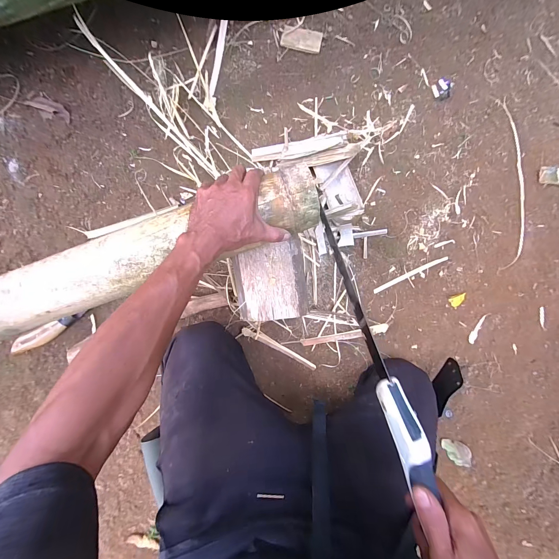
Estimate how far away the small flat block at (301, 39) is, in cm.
57.0
